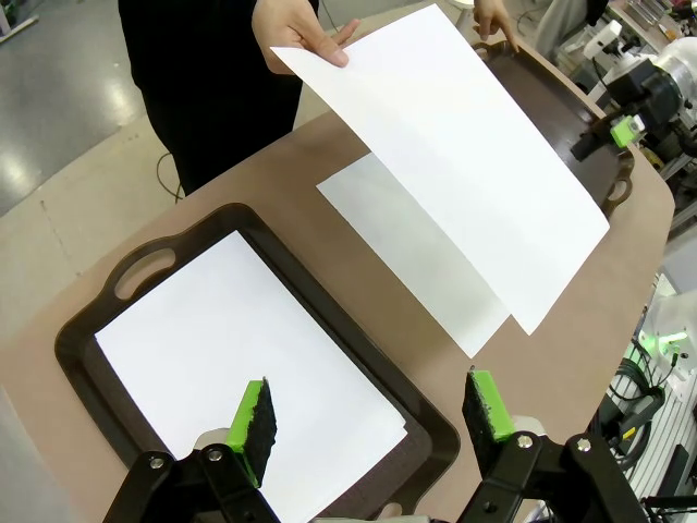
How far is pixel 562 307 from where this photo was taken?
1.720 feet

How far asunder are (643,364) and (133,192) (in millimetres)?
1741

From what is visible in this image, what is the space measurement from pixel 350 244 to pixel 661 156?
2.515m

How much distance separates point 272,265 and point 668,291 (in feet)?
3.073

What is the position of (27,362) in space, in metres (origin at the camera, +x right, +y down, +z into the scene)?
(-0.385, 0.096, 0.340)

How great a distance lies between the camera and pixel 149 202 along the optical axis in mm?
1357

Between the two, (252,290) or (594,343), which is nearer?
(252,290)

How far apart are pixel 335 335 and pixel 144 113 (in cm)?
160.3

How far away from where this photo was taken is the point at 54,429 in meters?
0.326

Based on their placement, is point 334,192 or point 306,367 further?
point 334,192

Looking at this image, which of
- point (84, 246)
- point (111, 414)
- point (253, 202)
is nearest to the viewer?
point (111, 414)

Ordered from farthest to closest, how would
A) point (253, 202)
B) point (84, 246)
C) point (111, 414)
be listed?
point (84, 246), point (253, 202), point (111, 414)

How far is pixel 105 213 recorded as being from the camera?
1303 millimetres

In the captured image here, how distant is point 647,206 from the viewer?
66.9cm

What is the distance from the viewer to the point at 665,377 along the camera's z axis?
685 millimetres

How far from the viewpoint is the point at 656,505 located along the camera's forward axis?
47.5cm

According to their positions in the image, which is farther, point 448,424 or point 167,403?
point 448,424

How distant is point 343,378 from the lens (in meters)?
0.421

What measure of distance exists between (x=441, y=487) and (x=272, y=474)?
192mm

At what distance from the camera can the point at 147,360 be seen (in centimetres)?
38.1

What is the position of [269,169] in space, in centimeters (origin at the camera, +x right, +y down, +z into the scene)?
(-11.3, -14.6, 49.5)

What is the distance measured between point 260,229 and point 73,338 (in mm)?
255

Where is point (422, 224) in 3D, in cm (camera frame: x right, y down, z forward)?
(9.0, -7.4, 51.5)
